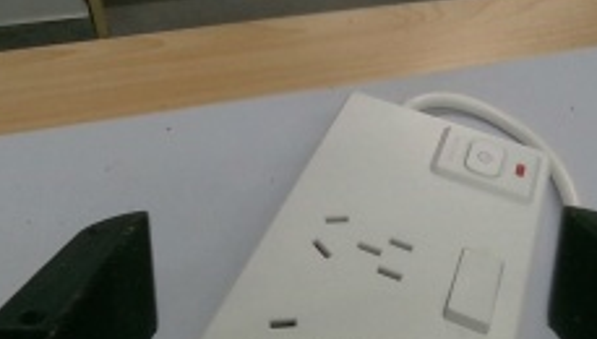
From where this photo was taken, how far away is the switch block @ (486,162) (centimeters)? About 21.4 centimeters.
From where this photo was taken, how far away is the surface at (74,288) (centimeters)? About 7.7 centimeters.
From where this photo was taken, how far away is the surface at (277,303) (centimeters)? About 17.0 centimeters.
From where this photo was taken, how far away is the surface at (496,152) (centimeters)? About 21.8 centimeters.
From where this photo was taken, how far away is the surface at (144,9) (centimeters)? About 145.7 centimeters.
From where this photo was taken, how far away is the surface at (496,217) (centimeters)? About 19.9 centimeters.
